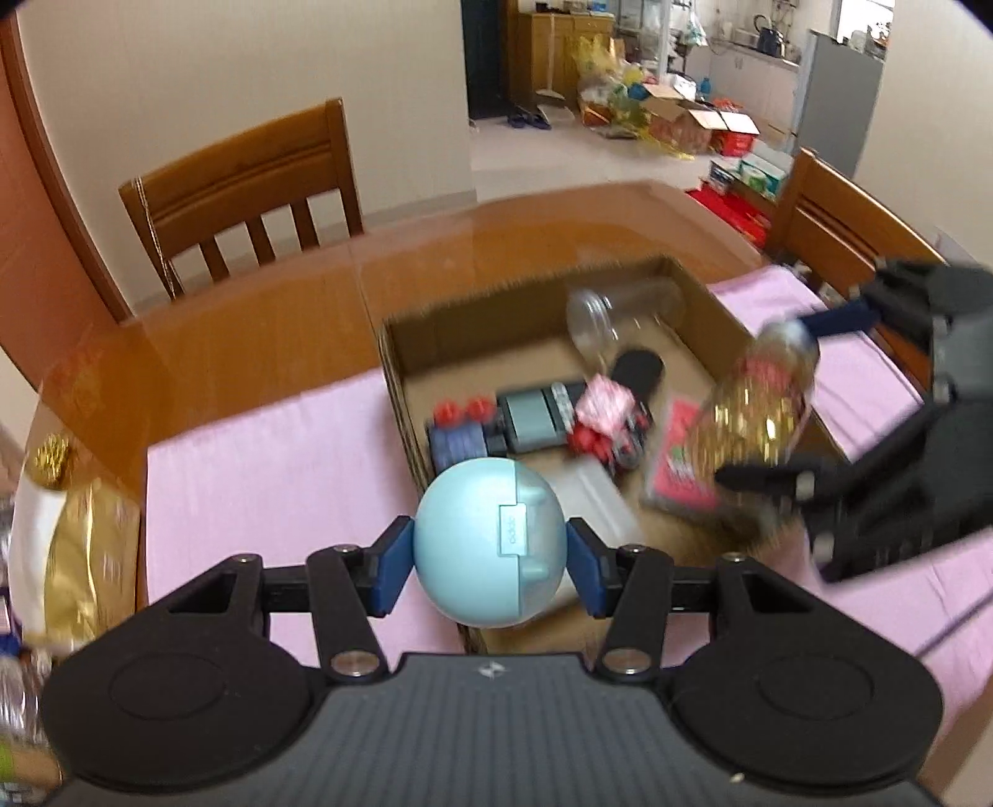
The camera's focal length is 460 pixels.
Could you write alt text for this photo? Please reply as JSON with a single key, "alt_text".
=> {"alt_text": "Two grippers work over an open cardboard box of assorted items on a wooden table partly covered by a pink cloth, with a cluttered room behind."}
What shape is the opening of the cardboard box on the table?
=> The box's opening is rectangular.
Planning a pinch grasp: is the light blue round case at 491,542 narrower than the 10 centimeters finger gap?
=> Yes.
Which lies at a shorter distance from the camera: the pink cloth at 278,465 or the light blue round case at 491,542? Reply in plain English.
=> The nearer one is the light blue round case.
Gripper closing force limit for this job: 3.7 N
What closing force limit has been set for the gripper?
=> 3.7 N
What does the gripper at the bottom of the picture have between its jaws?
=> A light blue round case
